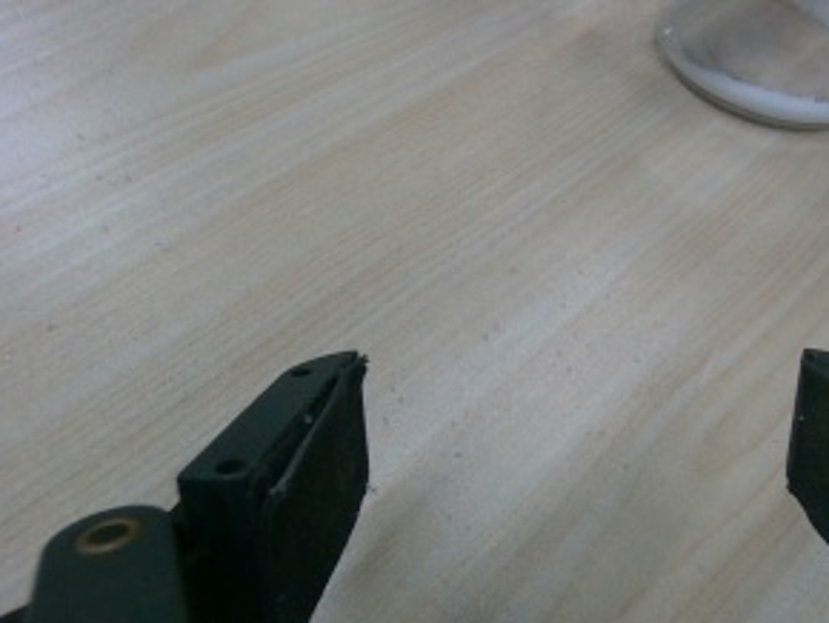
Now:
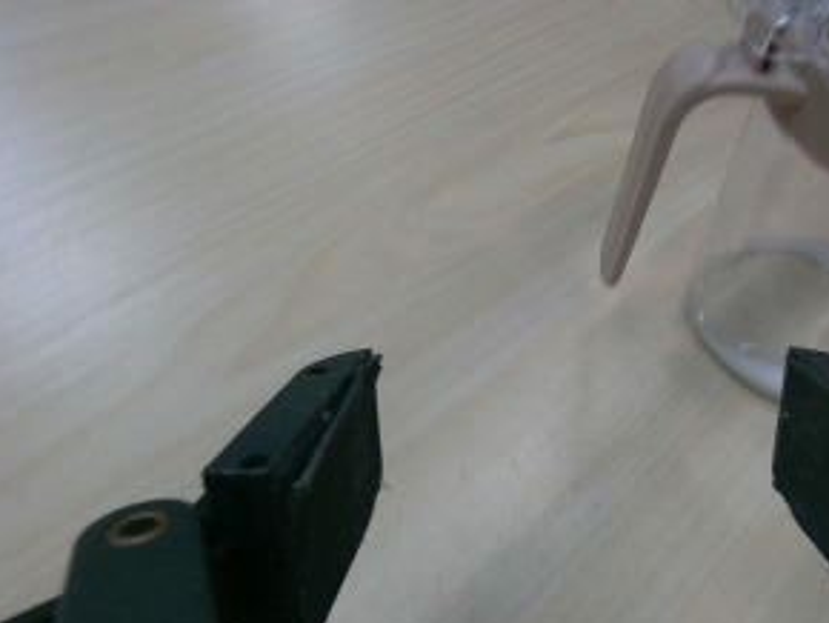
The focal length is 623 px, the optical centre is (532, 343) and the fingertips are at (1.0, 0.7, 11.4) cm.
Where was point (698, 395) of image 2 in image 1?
[660, 108]
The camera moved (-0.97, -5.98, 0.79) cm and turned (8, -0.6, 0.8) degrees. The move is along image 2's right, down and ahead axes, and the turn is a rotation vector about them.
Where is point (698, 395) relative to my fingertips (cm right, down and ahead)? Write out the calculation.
Match in image 1: (660, 108)
Lens distortion: small
Without the rotation = (660, 108) rotated by (-8, 0.6, -0.8) degrees = (659, 201)
Parallax in y = 201 − 395 = -194 px
Pixels from centre = 201 − 343 = -142 px
Depth = (focal length × move down − pixels from centre × move ahead) ÷ parallax = (623 × (-5.98) − (-142) × 0.79) ÷ (-194) = (-3725.54 − (-112.18)) ÷ (-194) = -3613.36 ÷ (-194) = 18.6 cm
Right of the camera = (x − centre x) × depth ÷ focal length = (698 − 532) × 18.6 ÷ 623 = 5.0 cm
Down from the camera = (y − centre y) × depth ÷ focal length = (395 − 343) × 18.6 ÷ 623 = 1.6 cm
From the fingertips = (right, down, depth) − fingertips = (5.0, 1.6, 18.6) − (1.0, 0.7, 11.4) = (4.0, 0.9, 7.2) cm
Between the fingers? no
